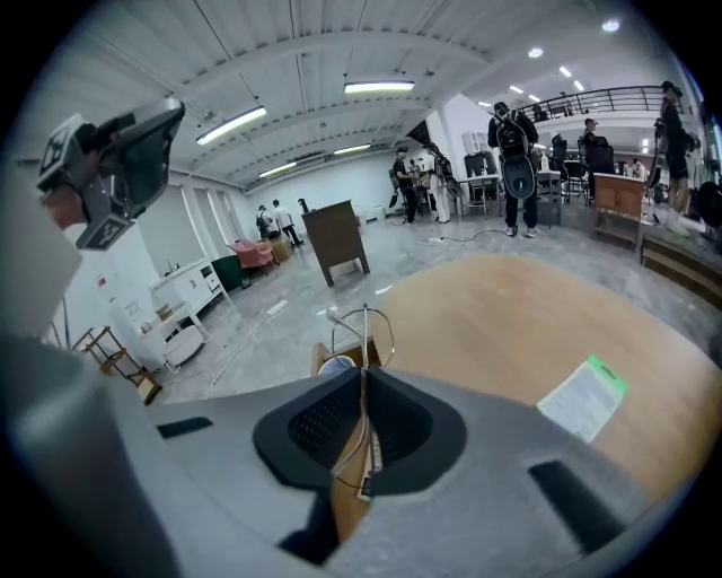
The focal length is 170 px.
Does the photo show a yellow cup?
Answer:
No
Is the surface at (308,248) in excess of 2 m from the lens?
Answer:
Yes
At which pixel can you see a small wooden cabinet, and how far away, in metres?
Answer:
(340,241), 1.57 m
Determine whether the surface at (355,172) is located at a distance greater than 4 m from the camera.
Answer:
Yes
